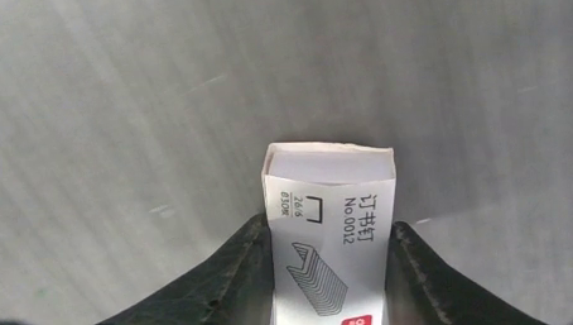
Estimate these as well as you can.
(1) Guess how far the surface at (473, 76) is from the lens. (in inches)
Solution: I'd say 5.1 inches.
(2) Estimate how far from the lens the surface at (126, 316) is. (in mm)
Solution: It's about 84 millimeters away.
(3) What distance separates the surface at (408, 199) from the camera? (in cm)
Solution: About 14.8 centimeters from the camera.
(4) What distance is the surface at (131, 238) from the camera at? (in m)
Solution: Close to 0.151 meters.
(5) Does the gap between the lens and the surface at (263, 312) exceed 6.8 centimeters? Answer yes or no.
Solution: yes
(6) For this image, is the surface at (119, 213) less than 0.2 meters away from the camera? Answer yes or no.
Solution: yes
